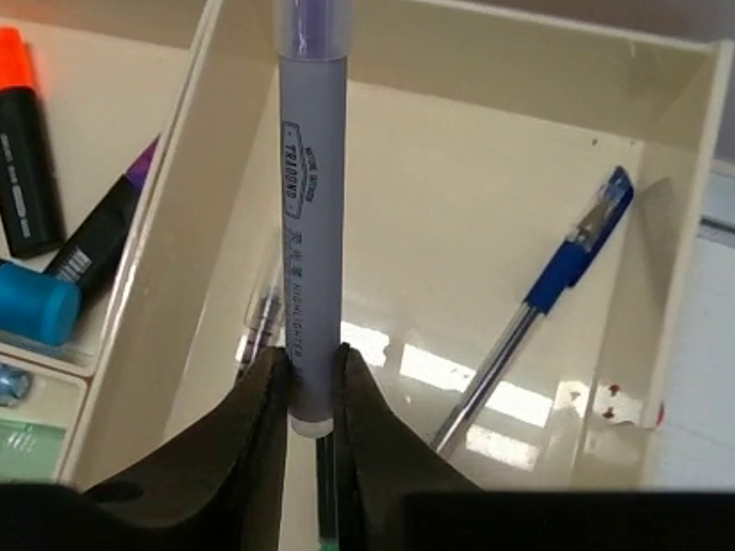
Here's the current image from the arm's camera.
1. What's the camera's distance to pixel (546,173) (inches)? No need to be exact. Leave out the unit.
11
2. Please tell me whether pixel (511,359) or pixel (350,409) is farther from the camera.
pixel (511,359)
3. Camera-to-pixel (450,377) range (inches)? No need to be exact. Leave out the unit.
11
4. what depth is pixel (484,295) at
Measure in inches. No need to be exact. Leave out the unit.
11
